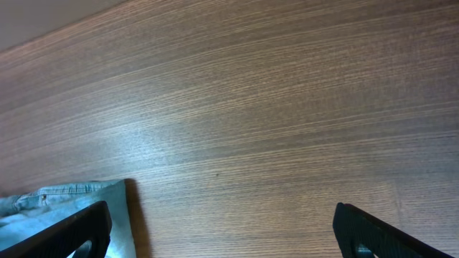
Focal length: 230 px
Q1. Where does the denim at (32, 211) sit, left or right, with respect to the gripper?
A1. With the gripper as reference, the denim at (32, 211) sits to the left.

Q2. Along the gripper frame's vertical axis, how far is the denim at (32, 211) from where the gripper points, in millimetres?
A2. The up/down move of the end effector in its own frame that lines it up with the denim at (32, 211) is 179 millimetres down.

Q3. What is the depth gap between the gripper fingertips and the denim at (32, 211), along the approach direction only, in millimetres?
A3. The forward distance from the fingertips along the tool axis to the denim at (32, 211) is 182 millimetres.

